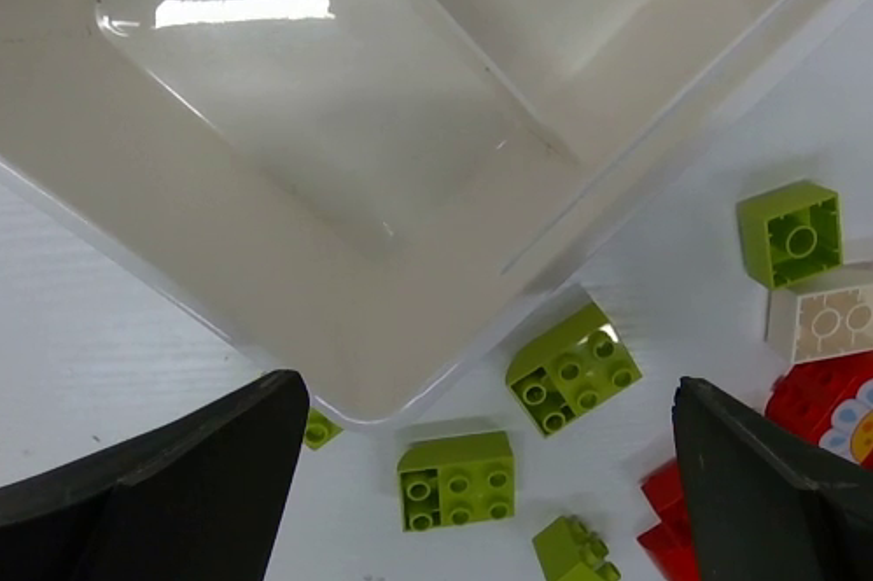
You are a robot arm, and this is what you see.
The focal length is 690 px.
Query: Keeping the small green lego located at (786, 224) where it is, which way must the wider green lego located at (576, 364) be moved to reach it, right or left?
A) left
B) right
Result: B
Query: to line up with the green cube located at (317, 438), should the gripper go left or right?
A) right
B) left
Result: B
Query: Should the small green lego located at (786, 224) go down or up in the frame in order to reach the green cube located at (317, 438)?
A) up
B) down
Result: B
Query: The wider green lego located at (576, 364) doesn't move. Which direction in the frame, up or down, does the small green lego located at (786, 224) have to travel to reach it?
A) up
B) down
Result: B
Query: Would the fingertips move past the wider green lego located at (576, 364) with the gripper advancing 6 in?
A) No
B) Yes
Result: B
